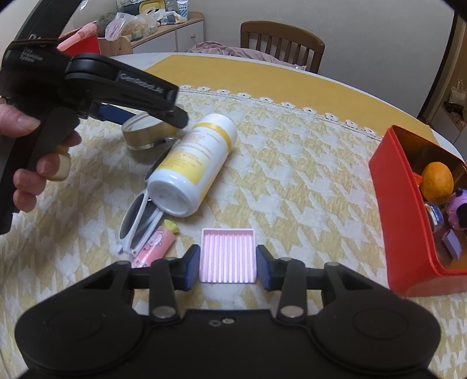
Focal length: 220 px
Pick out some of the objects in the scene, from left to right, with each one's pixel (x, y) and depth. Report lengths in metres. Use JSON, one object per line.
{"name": "red box", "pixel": [90, 44], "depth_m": 0.405}
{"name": "brown wooden chair", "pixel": [122, 45], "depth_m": 0.490}
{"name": "white sunglasses", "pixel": [142, 217], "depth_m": 0.167}
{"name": "tape roll", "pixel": [143, 131], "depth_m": 0.196}
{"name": "pink tube", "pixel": [156, 247], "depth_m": 0.161}
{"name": "white cabinet", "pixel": [165, 42], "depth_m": 0.652}
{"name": "white bottle", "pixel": [179, 185], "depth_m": 0.150}
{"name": "white cabinet", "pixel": [188, 36], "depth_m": 0.773}
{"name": "brown wooden chair", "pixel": [301, 37], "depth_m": 0.702}

